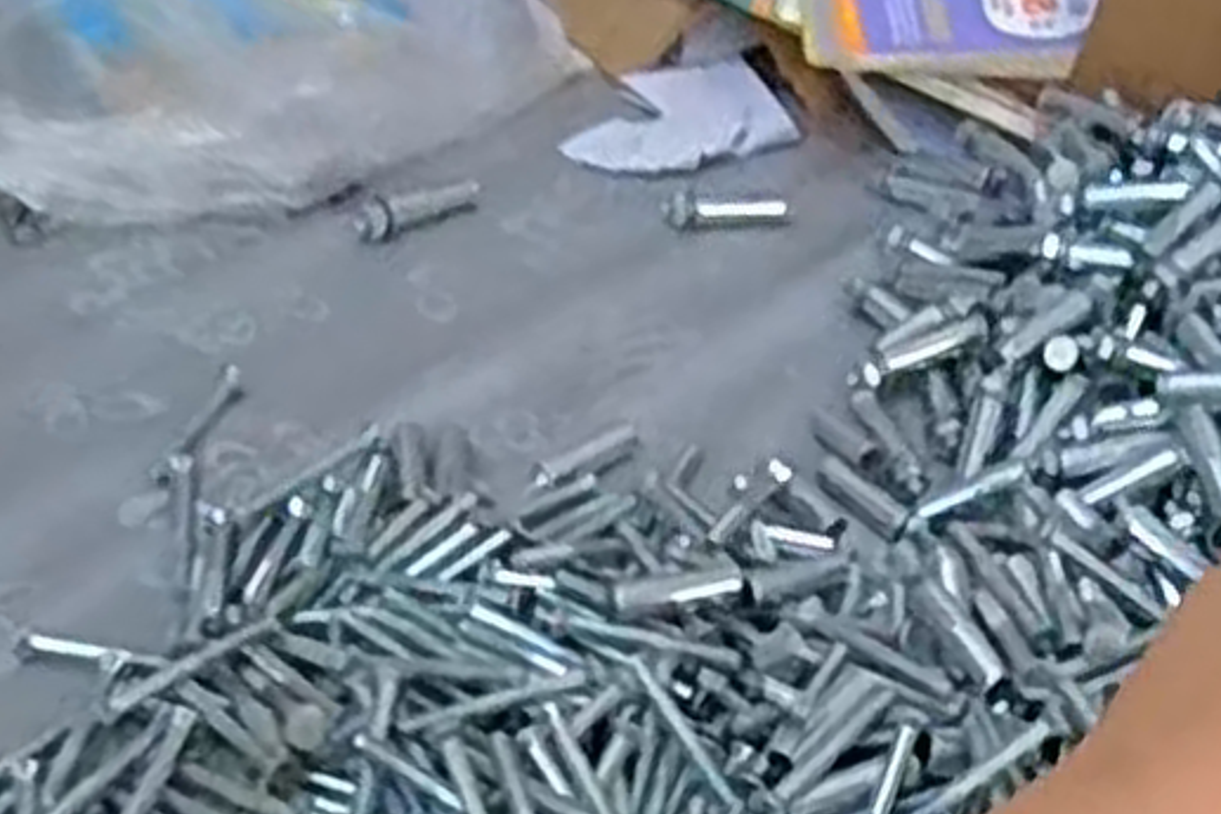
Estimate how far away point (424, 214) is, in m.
0.655
